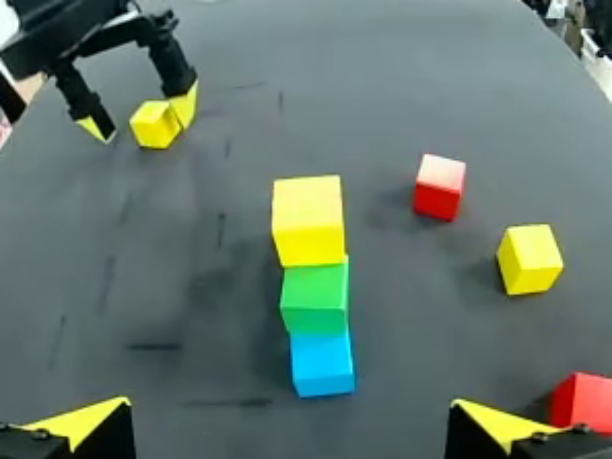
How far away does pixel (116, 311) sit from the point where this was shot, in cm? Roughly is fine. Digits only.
27
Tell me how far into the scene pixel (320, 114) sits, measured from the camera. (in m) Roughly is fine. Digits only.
0.37
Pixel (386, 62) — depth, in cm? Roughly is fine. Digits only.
41
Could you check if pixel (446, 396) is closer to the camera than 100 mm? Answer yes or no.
No
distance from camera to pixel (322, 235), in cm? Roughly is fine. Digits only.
18
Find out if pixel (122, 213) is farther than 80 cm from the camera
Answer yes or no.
No
